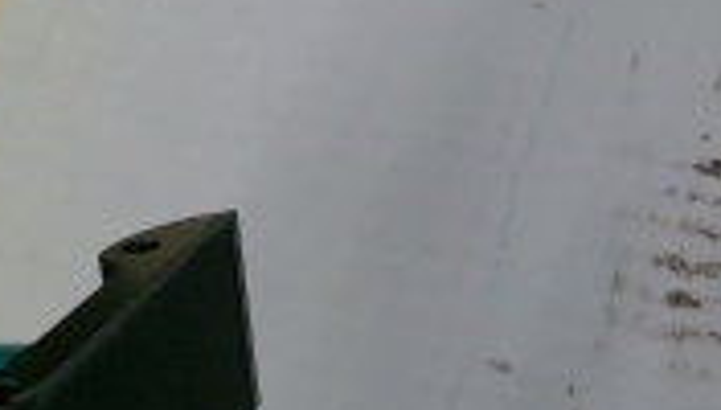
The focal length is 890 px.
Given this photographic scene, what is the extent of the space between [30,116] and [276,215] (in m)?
0.096

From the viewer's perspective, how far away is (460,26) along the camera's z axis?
308 millimetres

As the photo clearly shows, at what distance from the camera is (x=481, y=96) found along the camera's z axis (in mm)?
299

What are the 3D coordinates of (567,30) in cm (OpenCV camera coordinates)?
(7.1, -6.0, 29.9)

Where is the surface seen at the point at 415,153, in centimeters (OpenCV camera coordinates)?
(1.9, -1.7, 29.9)

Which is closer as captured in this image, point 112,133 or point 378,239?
point 378,239

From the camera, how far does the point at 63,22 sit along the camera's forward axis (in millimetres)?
344

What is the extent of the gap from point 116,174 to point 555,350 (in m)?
0.159

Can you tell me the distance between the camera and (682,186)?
274 mm

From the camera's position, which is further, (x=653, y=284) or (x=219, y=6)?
(x=219, y=6)

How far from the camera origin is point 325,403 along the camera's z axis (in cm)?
28.2

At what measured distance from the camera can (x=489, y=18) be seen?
1.007ft

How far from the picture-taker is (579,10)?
300 mm

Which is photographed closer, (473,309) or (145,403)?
(145,403)

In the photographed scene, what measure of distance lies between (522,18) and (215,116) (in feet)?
0.361

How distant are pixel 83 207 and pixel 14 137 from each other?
3.8 cm

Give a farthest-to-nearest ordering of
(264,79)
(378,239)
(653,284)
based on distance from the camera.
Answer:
(264,79), (378,239), (653,284)

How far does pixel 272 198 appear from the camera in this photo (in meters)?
0.306

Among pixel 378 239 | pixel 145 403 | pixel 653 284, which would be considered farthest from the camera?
pixel 378 239

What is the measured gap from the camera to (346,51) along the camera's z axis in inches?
12.43

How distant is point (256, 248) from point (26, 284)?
0.252ft

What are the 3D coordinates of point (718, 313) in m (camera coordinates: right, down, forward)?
(0.111, 0.034, 0.260)

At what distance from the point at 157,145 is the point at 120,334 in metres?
0.244
